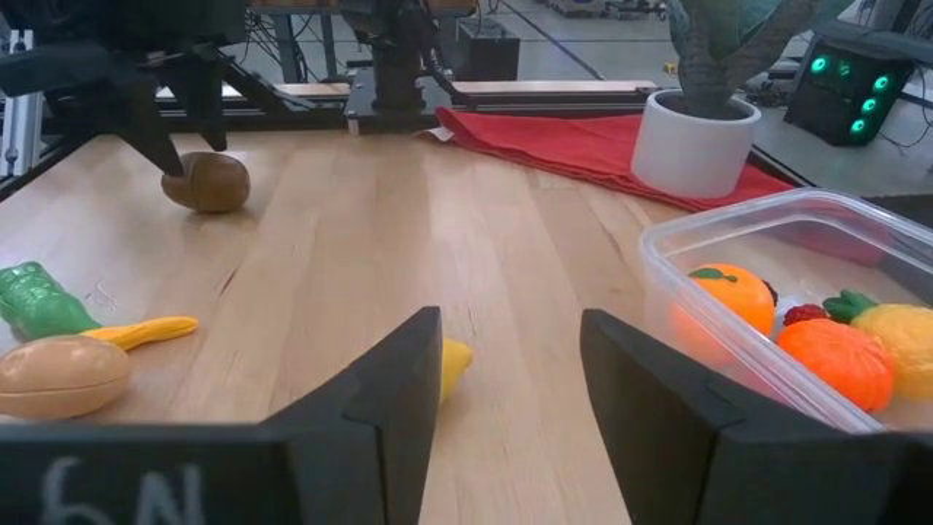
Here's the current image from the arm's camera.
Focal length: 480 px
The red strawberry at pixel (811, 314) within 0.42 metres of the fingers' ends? yes
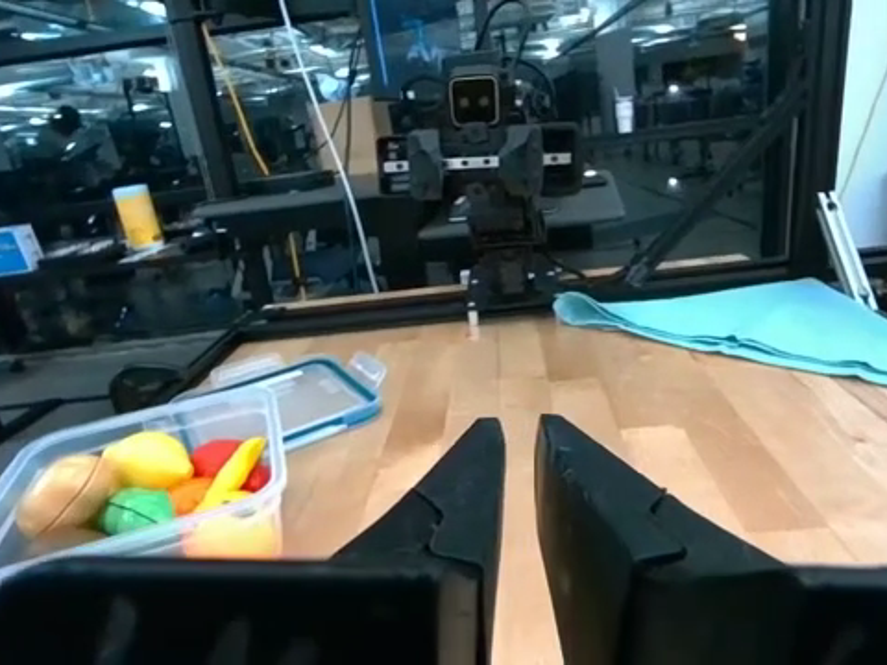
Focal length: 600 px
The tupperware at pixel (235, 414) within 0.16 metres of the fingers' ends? no
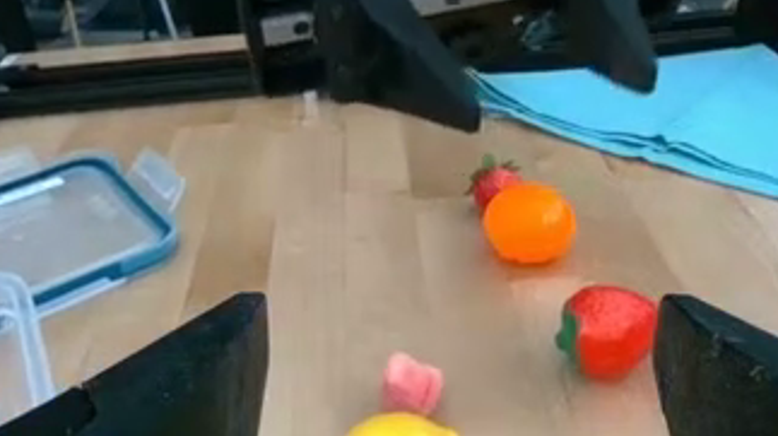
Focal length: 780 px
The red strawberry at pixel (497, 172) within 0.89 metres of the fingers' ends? yes
